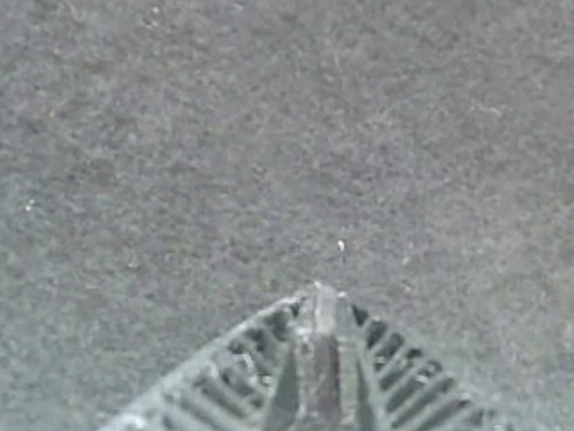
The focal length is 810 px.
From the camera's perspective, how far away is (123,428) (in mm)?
100

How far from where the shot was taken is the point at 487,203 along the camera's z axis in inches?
6.06

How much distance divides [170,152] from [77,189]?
0.020 meters

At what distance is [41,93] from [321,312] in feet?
0.272

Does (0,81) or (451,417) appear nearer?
(451,417)

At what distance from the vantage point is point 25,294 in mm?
170

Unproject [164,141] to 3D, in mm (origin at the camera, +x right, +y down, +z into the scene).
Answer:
(-25, -15, 168)

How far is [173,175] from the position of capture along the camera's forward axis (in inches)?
6.58

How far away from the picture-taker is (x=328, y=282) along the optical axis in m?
0.157

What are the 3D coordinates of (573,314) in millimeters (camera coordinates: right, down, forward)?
(53, 19, 149)

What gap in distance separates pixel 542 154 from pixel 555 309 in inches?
1.17

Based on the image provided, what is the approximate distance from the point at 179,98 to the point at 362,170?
1.61 inches

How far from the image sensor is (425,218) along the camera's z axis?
15.6 centimetres

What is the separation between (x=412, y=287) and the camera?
155 millimetres

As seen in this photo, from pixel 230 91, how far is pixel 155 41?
0.020 meters

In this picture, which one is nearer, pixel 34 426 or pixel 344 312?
pixel 344 312

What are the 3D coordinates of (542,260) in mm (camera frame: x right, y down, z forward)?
(48, 9, 151)

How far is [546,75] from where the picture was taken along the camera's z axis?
0.155m

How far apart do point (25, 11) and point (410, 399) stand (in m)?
0.122

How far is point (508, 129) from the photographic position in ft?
0.508

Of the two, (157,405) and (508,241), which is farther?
(508,241)
